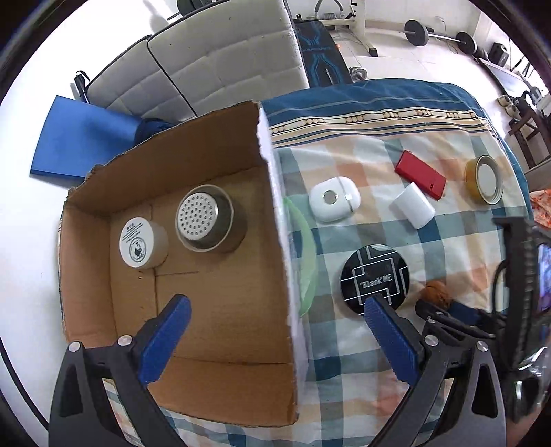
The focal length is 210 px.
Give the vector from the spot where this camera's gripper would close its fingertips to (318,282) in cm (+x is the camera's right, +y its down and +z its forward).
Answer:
(4.4, 1.7, 8.6)

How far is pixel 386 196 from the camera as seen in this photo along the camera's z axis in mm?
214

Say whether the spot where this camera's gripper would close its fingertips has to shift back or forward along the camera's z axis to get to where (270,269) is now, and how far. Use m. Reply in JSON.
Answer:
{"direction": "forward", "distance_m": 0.098}

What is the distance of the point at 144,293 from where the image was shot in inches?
10.22

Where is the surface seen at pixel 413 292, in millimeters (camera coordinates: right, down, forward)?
(151, 66, 192)

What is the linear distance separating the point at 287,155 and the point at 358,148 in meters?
0.087

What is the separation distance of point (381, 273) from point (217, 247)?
0.532 ft

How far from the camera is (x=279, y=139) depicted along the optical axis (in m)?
0.248

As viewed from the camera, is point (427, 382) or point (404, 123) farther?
point (404, 123)

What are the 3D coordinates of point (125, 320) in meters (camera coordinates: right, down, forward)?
(-0.250, 0.145, 0.262)

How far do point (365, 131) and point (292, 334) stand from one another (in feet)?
0.784

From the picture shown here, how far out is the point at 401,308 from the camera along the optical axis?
0.632 ft

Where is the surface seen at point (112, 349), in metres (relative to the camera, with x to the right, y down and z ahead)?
(-0.067, 0.047, 0.057)

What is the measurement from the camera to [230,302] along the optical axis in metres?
0.232

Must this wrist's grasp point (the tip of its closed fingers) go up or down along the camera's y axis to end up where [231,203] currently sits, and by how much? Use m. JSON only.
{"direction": "up", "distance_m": 0.063}

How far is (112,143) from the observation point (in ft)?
1.798

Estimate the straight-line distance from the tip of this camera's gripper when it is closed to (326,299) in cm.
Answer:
10.3

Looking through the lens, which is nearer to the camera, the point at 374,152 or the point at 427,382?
the point at 427,382

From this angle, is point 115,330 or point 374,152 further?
point 115,330

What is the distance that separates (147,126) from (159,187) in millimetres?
614

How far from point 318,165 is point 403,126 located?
0.425 feet

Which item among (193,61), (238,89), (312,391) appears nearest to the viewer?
(312,391)

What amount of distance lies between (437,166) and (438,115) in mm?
82

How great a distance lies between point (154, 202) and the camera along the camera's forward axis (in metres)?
0.277

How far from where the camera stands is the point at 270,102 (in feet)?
0.849

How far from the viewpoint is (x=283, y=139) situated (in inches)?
9.72

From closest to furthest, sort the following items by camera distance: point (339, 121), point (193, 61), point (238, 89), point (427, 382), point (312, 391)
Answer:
point (427, 382) → point (312, 391) → point (339, 121) → point (193, 61) → point (238, 89)
